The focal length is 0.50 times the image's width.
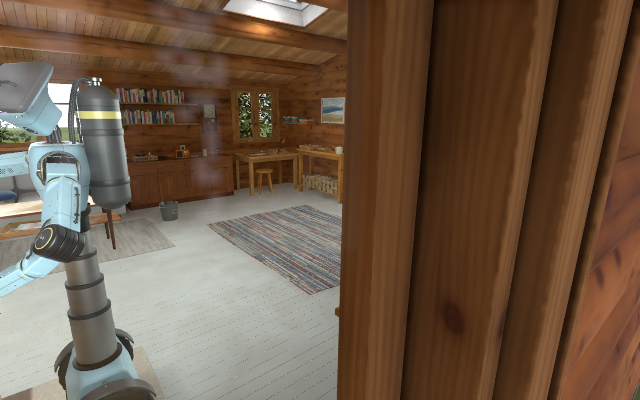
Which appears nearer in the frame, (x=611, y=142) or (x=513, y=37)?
(x=513, y=37)

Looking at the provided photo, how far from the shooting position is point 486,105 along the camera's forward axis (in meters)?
0.217

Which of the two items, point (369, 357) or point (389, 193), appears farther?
point (369, 357)

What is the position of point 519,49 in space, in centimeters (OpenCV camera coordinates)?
(11.8, -8.9, 19.8)

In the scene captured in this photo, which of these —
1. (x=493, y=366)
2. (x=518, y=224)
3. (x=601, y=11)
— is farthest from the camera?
(x=493, y=366)

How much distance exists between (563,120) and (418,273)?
0.487 ft

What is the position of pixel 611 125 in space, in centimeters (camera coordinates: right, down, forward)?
(20.5, -5.2, 23.6)

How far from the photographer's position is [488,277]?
23.3 centimetres

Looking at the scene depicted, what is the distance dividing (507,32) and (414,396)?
29.7cm

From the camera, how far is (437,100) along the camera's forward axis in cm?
24.3

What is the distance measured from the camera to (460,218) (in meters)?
0.243

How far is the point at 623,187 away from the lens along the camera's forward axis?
1.469 ft

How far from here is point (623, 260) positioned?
59.3 cm

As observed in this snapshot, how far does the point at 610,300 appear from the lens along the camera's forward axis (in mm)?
536

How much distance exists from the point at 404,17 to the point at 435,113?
69 mm

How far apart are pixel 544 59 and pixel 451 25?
0.062 m

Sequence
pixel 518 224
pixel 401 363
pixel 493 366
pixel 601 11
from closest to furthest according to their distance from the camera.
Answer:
pixel 601 11 < pixel 518 224 < pixel 493 366 < pixel 401 363

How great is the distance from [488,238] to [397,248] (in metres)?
0.064

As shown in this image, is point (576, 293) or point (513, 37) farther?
point (576, 293)

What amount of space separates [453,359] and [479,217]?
119mm

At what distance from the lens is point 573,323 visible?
0.274 meters

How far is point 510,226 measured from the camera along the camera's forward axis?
0.226 m

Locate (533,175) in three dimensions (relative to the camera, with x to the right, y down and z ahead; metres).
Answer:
(0.146, -0.017, 0.229)
